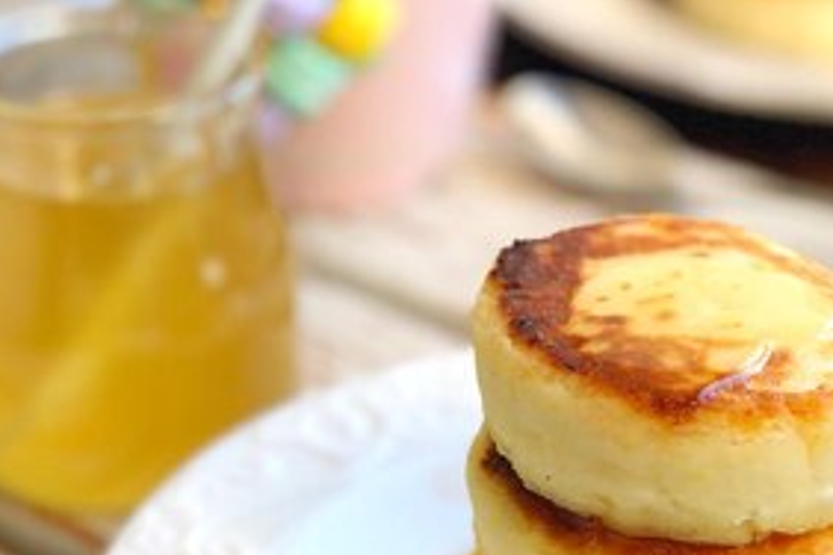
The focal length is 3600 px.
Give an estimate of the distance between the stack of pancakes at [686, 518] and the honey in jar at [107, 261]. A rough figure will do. 6 in.
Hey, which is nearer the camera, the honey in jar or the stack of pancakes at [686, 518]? The stack of pancakes.
